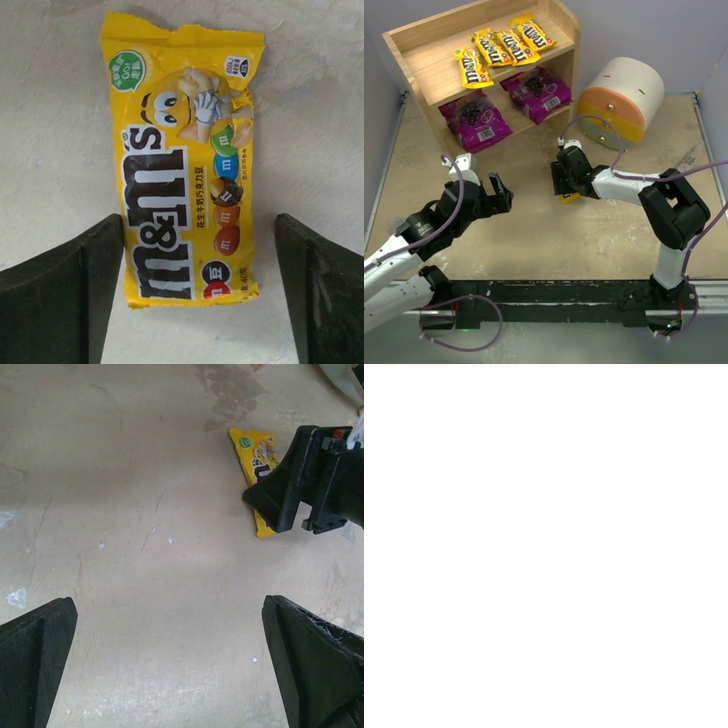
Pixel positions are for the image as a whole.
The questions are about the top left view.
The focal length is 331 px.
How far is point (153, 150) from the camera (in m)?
0.129
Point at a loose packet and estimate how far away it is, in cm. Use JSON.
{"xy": [190, 162], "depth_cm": 13.0}
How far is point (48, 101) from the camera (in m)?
0.148
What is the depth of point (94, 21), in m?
0.139
